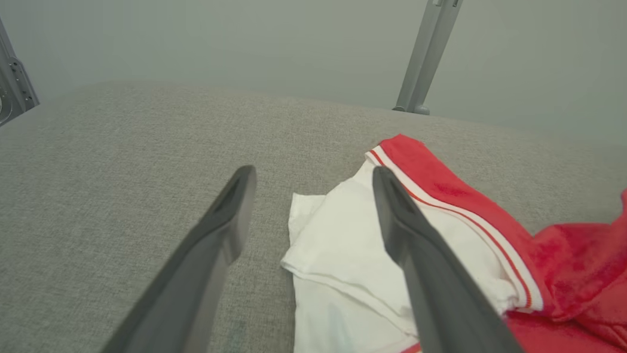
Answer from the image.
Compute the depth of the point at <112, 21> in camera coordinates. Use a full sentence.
The range from the camera to the point at <112, 21> is 610 millimeters.
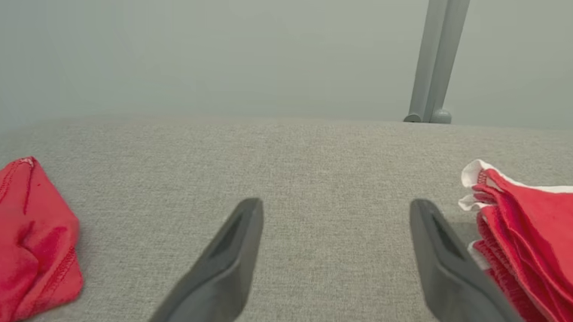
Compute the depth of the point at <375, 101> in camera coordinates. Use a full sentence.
The range from the camera to the point at <375, 101> is 704 millimeters.
